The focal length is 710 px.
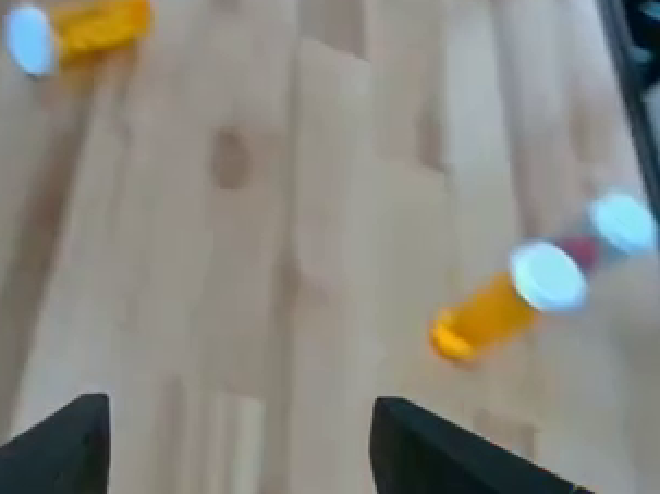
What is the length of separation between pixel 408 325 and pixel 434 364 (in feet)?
0.066

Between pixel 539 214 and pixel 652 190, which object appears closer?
pixel 539 214

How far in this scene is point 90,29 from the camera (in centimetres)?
30.1

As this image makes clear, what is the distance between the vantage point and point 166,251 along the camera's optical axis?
0.918ft

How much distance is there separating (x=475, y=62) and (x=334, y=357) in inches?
9.22

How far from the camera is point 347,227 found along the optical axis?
0.333m

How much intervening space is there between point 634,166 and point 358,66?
0.610ft

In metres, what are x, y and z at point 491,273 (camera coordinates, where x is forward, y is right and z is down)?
(0.361, 0.075, 0.014)

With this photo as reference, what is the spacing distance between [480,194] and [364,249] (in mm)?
87

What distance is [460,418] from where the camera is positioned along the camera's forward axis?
0.308 meters

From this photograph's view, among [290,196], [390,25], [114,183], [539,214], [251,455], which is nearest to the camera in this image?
[251,455]

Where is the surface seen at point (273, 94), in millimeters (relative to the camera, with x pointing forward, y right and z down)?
(356, -29, -74)

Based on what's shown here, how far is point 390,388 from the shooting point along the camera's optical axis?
0.298 meters

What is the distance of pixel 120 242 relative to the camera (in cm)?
27.2

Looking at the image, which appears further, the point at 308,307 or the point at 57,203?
the point at 308,307

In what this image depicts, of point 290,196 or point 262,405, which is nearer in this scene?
point 262,405

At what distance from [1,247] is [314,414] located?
5.35 inches

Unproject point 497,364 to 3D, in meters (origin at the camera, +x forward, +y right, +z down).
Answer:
(0.333, 0.073, 0.053)

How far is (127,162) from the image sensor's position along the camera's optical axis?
29.3 centimetres

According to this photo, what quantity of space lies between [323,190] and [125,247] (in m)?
0.104

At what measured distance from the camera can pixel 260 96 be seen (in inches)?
13.81

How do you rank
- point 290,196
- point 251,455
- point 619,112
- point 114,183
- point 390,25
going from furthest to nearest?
1. point 619,112
2. point 390,25
3. point 290,196
4. point 114,183
5. point 251,455

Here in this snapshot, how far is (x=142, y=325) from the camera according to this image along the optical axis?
0.258m
